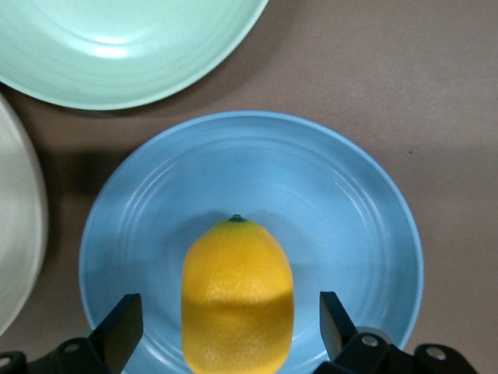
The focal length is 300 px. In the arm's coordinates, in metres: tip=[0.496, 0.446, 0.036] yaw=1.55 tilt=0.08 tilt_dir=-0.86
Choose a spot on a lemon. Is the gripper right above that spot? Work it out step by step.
Lemon: at (237, 294)
Going straight down, the gripper lands at: (231, 297)
Gap right in the picture ≈ 0.006 m
Gap up in the picture ≈ 0.015 m
Picture right, in the arm's axes = (cos(yaw), sin(yaw)) = (cos(1.55), sin(1.55)) = (0.021, 1.000)
Picture up, in the arm's axes = (-sin(yaw), cos(yaw)) = (-1.000, 0.021)
Move = gap right · picture right + gap up · picture up = 0.006 · (0.021, 1.000) + 0.015 · (-1.000, 0.021) = (-0.015, 0.006) m
Goal = tip + move = (0.496, 0.446) + (-0.015, 0.006) = (0.481, 0.452) m
Distance to move = √((-0.015)² + 0.006²) = 0.016 m
Lined up (within 0.02 m)? 0.016 < 0.02, so yes
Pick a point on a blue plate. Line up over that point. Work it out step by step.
Blue plate: at (366, 226)
Going straight down, the gripper lands at: (231, 297)
Gap right in the picture ≈ 0.078 m
Gap up in the picture ≈ 0.034 m
Picture right, in the arm's axes = (cos(yaw), sin(yaw)) = (cos(1.55), sin(1.55)) = (0.021, 1.000)
Picture up, in the arm's axes = (-sin(yaw), cos(yaw)) = (-1.000, 0.021)
Move = gap right · picture right + gap up · picture up = 0.078 · (0.021, 1.000) + 0.034 · (-1.000, 0.021) = (-0.032, 0.079) m
Goal = tip + move = (0.496, 0.446) + (-0.032, 0.079) = (0.464, 0.525) m
Distance to move = √((-0.032)² + 0.079²) = 0.085 m
Lined up before the move (within 0.02 m)? 0.085 ≥ 0.02, so no
